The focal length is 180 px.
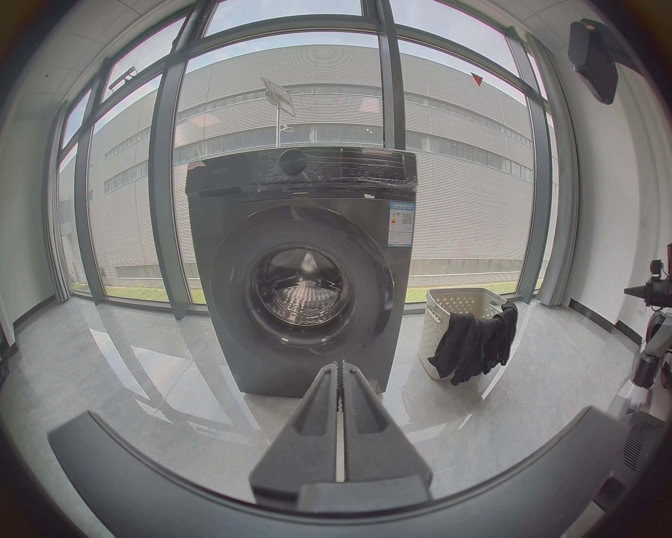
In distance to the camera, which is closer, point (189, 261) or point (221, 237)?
point (221, 237)

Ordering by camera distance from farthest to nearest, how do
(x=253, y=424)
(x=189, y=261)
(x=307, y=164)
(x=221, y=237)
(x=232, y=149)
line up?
(x=189, y=261) > (x=232, y=149) > (x=253, y=424) > (x=221, y=237) > (x=307, y=164)

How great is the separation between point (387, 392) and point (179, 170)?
170.8 cm

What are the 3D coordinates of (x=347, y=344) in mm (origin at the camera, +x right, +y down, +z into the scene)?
(38, 227, 525)

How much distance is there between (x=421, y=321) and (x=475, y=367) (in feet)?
1.94

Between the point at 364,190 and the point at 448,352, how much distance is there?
1.967ft

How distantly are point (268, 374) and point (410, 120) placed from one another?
57.31 inches

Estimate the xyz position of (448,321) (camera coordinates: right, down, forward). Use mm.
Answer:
(402, 184, 568)

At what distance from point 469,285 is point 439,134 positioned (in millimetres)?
1122

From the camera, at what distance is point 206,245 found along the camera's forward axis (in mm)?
411

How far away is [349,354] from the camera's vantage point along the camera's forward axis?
0.54 m

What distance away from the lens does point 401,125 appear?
75.3 centimetres

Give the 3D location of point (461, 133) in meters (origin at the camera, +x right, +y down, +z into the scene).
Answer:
(0.834, -0.899, 0.872)

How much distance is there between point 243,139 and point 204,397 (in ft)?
4.37

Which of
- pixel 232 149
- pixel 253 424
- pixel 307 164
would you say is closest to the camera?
pixel 307 164

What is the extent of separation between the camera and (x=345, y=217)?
1.320 ft

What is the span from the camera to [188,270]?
1.09m

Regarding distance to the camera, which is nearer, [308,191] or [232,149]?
[308,191]

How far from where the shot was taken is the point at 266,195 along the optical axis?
0.38 metres

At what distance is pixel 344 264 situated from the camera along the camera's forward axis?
1.462 feet

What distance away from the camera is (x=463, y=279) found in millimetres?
1230

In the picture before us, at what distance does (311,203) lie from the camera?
392 millimetres

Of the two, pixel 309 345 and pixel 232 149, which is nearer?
pixel 309 345
